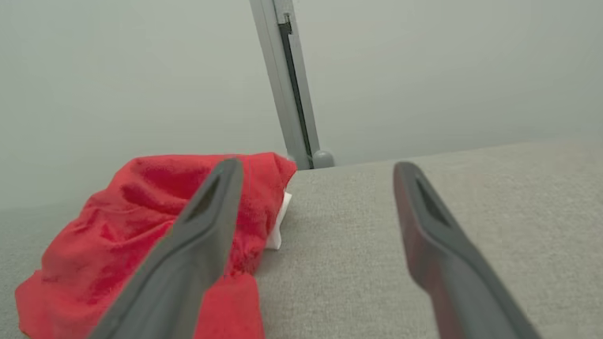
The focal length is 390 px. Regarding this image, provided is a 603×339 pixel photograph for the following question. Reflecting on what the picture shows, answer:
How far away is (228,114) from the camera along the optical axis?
70.3 cm

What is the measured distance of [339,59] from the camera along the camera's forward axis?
63.3cm

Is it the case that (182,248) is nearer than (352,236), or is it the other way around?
(182,248)

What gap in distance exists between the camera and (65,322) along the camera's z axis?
8.24 inches

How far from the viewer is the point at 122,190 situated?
22.2 centimetres

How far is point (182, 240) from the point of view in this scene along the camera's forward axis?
0.260ft

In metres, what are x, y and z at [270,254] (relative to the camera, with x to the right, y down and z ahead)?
(-0.024, 0.065, 0.302)

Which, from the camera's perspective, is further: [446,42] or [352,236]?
[446,42]

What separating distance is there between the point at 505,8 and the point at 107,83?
0.681 metres

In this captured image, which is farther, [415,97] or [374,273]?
[415,97]

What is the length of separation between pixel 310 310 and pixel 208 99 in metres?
0.524

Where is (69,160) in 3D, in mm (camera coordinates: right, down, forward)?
(-468, -20, 800)

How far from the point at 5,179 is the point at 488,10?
100.0 cm

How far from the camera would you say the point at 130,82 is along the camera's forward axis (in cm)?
69.7

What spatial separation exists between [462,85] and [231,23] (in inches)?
15.54

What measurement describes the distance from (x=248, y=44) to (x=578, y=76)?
1.780 ft

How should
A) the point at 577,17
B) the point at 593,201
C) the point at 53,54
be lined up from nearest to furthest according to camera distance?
1. the point at 593,201
2. the point at 577,17
3. the point at 53,54

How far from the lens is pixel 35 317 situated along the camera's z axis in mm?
251

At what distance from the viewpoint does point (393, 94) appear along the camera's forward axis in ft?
2.129

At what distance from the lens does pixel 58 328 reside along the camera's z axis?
212mm

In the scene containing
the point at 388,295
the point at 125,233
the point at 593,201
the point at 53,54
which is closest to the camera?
the point at 125,233

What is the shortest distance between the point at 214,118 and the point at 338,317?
0.537 metres

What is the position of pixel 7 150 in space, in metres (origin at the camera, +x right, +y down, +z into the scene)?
(-0.603, -0.039, 0.809)
